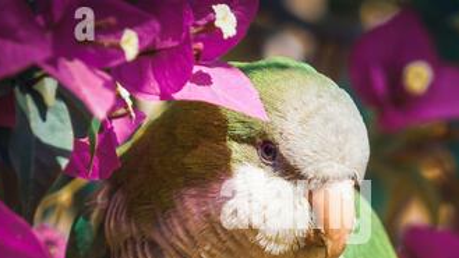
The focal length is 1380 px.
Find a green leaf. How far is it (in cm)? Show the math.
Pixel: (38, 145)
Endpoints: (31, 218), (39, 95)
Size in pixels = sqrt((39 - 31)^2 + (218 - 95)^2) = 123 px
True size: about 3.0 cm
Distance = focal length * true size / size in pixels = 1380 * 3.0 / 123 = 33.7 cm
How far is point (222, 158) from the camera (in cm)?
33.8
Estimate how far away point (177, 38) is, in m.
0.314
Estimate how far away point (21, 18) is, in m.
0.303
